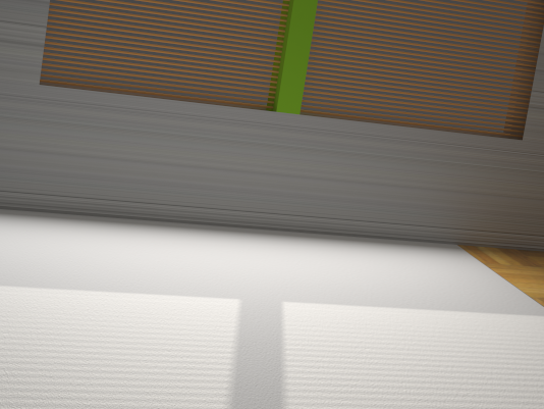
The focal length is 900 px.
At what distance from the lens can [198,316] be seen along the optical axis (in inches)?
146

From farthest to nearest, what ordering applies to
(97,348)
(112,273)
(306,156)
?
(306,156)
(112,273)
(97,348)

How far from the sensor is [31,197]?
470cm

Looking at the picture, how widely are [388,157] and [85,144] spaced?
67.1 inches

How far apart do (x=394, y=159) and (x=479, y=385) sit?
1.91m

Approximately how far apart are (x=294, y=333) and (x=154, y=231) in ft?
4.27

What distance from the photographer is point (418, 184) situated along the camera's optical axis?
525 cm

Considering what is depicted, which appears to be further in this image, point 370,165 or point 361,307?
point 370,165

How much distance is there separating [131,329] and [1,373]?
603 mm

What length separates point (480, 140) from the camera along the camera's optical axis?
5278 millimetres

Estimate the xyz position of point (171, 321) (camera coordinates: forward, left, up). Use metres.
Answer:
(3.61, 0.39, -0.45)

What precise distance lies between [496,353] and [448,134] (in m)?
1.71

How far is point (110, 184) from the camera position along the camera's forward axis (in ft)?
15.7

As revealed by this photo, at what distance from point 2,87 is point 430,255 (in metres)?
2.48

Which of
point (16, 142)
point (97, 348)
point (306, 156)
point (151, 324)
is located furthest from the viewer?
point (306, 156)

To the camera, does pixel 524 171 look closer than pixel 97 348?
No

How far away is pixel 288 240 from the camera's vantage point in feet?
16.3

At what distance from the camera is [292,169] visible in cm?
503

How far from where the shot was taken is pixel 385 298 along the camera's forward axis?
428cm

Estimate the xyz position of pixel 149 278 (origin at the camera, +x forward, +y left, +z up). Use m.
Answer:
(4.03, 0.54, -0.32)

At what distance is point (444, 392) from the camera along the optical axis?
338 centimetres

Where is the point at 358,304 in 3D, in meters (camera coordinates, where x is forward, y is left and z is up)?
(4.14, -0.39, -0.44)

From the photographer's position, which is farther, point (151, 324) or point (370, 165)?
point (370, 165)
